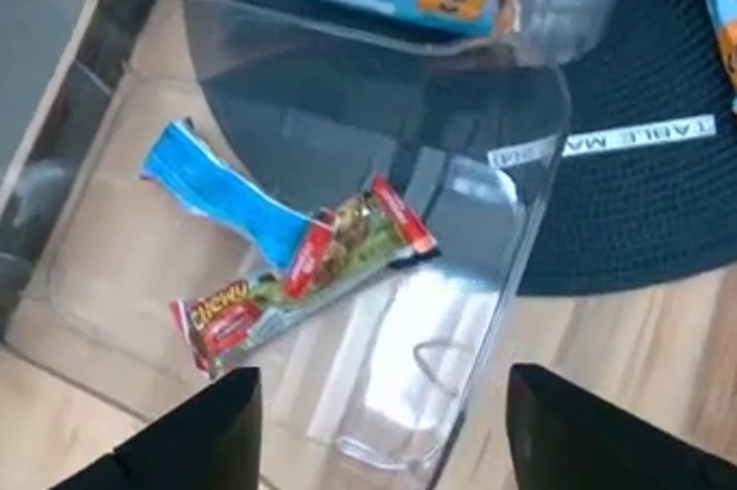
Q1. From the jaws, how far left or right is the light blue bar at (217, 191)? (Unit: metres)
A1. 0.061 left

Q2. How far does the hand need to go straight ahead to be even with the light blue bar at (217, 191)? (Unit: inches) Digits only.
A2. 8.9

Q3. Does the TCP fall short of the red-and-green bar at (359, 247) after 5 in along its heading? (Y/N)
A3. Y

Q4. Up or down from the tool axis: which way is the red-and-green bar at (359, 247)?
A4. down

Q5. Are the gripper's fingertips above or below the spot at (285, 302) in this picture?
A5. below

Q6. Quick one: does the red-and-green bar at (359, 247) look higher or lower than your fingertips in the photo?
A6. higher

